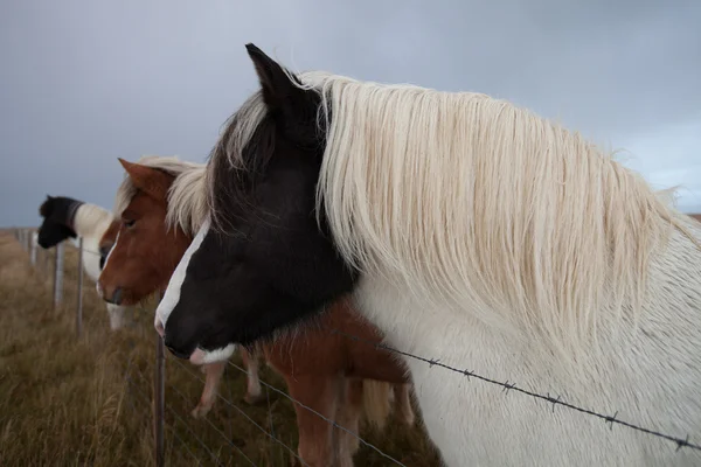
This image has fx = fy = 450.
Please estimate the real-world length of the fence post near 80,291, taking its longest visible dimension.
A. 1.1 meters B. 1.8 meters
A
